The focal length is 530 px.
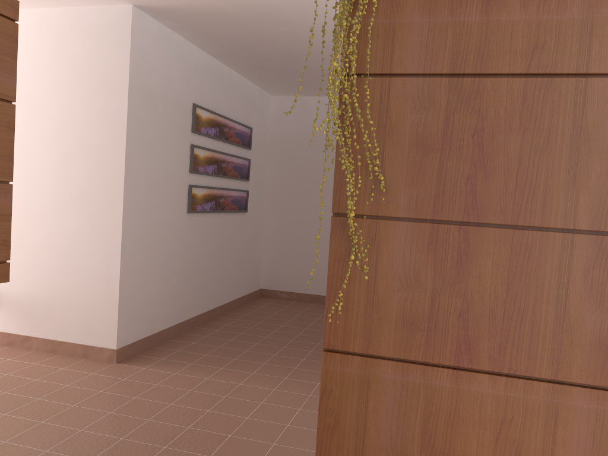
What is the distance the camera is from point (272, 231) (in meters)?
6.55

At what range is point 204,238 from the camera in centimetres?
496

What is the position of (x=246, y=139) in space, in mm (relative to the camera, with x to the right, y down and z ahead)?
(-628, -973, 5772)

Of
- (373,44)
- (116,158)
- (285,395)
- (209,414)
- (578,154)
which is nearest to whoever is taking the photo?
(578,154)

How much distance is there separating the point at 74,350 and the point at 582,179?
3.56 meters

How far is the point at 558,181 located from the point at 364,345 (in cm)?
68

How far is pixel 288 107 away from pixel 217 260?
2.24m

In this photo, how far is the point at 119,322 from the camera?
3736mm

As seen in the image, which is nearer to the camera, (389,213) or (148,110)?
(389,213)

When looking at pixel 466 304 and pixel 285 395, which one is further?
pixel 285 395

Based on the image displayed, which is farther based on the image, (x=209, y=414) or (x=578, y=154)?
(x=209, y=414)

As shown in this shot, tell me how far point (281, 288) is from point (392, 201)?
16.9 ft

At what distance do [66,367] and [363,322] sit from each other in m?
2.81

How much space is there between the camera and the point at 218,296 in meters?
5.37

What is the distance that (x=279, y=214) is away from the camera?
6.52 m

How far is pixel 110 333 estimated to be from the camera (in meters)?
3.74

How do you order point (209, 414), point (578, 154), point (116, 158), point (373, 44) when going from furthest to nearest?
point (116, 158)
point (209, 414)
point (373, 44)
point (578, 154)

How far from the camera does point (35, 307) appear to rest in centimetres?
390

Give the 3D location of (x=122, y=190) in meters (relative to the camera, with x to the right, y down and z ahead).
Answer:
(-1.27, -0.26, 3.67)

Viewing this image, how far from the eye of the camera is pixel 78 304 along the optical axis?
3.80m

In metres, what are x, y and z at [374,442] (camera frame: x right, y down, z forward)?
(0.20, 0.62, 1.52)

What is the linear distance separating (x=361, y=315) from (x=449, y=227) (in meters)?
0.35

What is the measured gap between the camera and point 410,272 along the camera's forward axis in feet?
4.85
